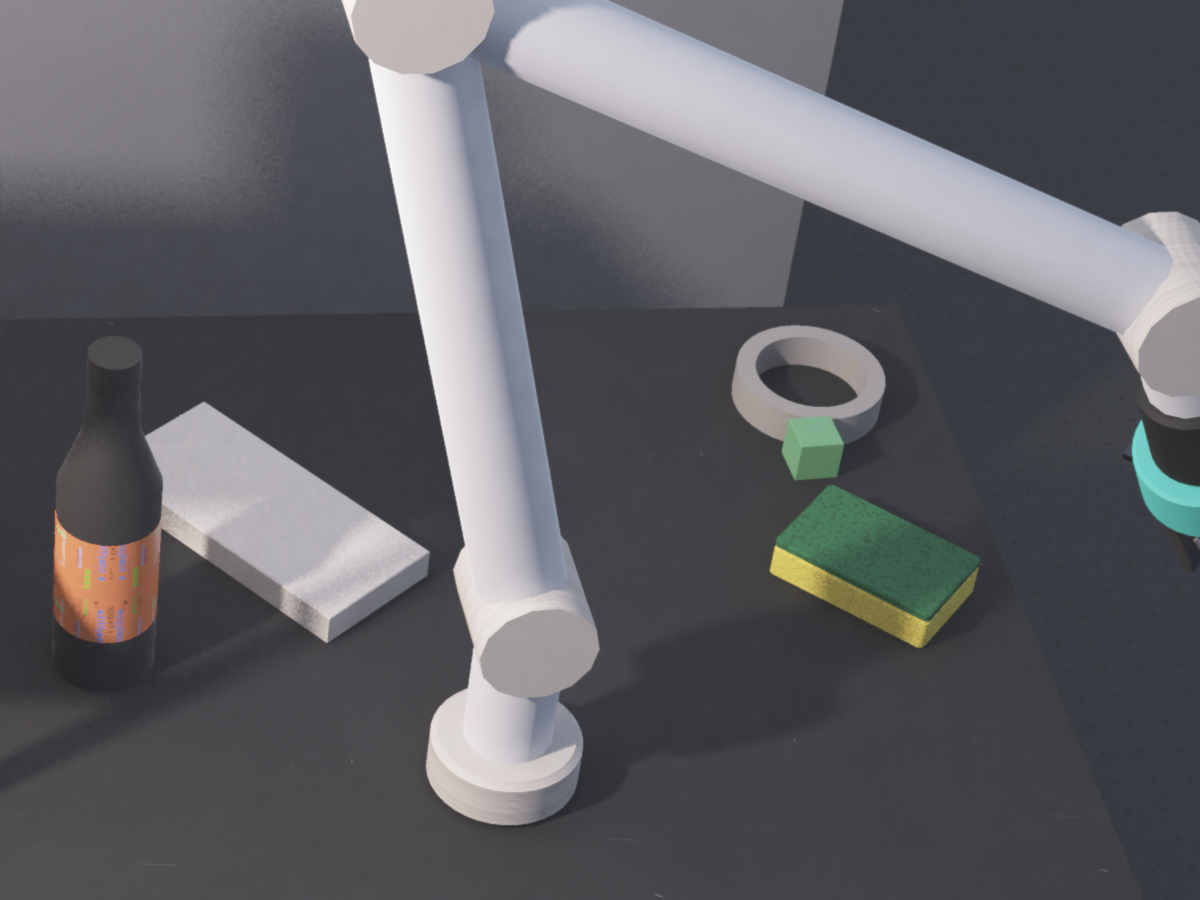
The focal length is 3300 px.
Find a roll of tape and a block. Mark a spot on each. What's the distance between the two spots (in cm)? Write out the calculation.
Roll of tape: at (814, 354), depth: about 226.4 cm
Block: at (812, 448), depth: about 215.7 cm
Gap in the image plane: about 6.5 cm
Depth gap = 226.4 - 215.7 = 10.7 cm
Total distance = sqrt(gap in the image plane^2 + depth gap^2) = sqrt(6.5^2 + 10.7^2) = 12.5 cm
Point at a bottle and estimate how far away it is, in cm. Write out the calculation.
Location: (107, 532)
Opposite edges: (56, 512), (161, 516)
Size in the image = sqrt((161 - 56)^2 + (516 - 512)^2) = 105 px
Physical size: about 5.9 cm
Depth = focal length * physical size / size in the image = 3300 * 5.9 / 105 = 185.4 cm
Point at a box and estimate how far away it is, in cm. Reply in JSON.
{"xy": [278, 525], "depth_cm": 204.3}
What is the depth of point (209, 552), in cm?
203.6
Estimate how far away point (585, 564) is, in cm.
208.2
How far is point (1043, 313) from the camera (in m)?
3.39
